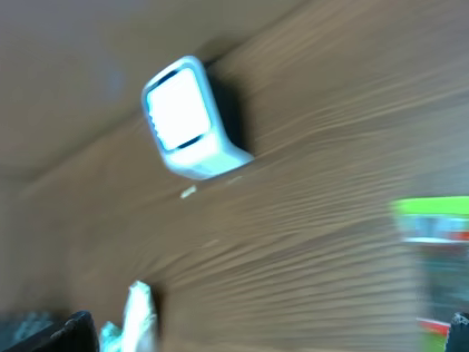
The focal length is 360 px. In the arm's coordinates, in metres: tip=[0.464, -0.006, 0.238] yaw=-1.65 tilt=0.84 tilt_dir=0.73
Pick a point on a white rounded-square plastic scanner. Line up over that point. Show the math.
White rounded-square plastic scanner: at (199, 152)
Where the gripper would land: (465, 270)
Error right in the picture ≈ -0.258 m
Error up in the picture ≈ 0.123 m
Picture right, in the arm's axes = (cos(yaw), sin(yaw)) = (cos(-1.65), sin(-1.65)) = (-0.079, -0.997)
Picture up, in the arm's axes = (-sin(yaw), cos(yaw)) = (0.997, -0.079)
Move = error right × picture right + error up × picture up = -0.258 × (-0.079, -0.997) + 0.123 × (0.997, -0.079) = (0.143, 0.248) m
New position = tip + move = (0.464, -0.006) + (0.143, 0.248) = (0.607, 0.242) m
Length of the move = √(0.143² + 0.248²) = 0.286 m
Lined up already (within 0.02 m)? 0.286 ≥ 0.02, so no
